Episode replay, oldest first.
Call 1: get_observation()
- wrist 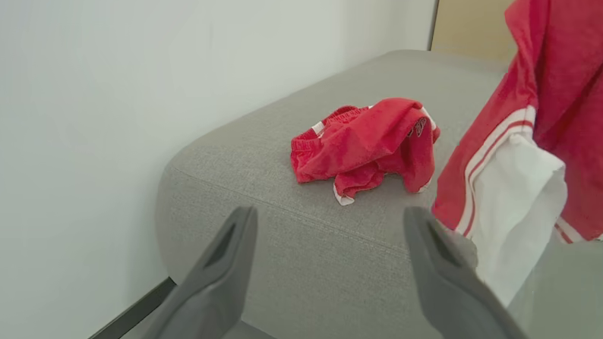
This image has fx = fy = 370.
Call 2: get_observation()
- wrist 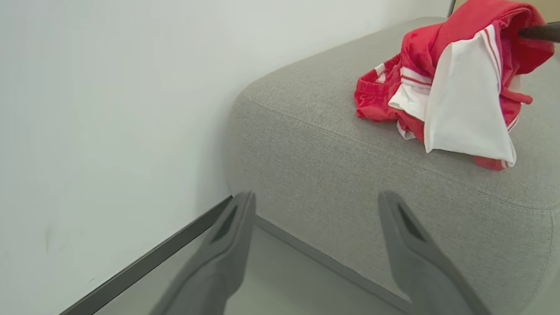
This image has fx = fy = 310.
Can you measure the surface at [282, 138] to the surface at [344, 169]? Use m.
roughly 0.113 meters
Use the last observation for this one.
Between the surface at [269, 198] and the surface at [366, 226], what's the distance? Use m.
roughly 0.187 meters
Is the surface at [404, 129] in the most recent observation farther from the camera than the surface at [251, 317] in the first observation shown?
no
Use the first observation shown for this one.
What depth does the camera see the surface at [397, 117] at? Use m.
roughly 0.379 meters
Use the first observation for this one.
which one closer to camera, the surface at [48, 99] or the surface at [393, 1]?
the surface at [48, 99]
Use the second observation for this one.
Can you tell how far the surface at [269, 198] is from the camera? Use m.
roughly 0.549 meters
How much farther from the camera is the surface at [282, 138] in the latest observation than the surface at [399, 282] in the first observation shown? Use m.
0.088 meters
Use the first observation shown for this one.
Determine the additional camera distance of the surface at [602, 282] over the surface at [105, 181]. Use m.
roughly 0.204 meters
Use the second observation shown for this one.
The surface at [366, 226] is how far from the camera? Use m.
roughly 0.427 meters
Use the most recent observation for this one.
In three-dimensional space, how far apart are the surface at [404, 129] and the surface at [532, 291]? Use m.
roughly 0.255 meters
